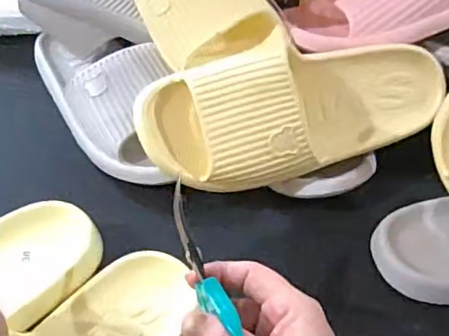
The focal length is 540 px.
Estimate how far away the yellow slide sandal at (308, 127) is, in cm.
43.5
